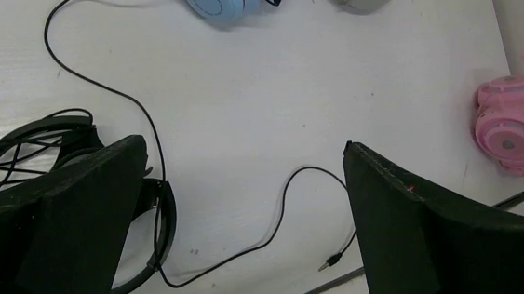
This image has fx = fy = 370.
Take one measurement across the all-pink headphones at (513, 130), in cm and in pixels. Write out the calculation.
Physical size ≈ 16.4 cm
Edges: (513, 76), (513, 173)
Size in the image = 173 - 76 = 97 px
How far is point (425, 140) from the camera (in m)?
0.57
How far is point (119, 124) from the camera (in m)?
0.35
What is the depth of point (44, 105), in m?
0.32
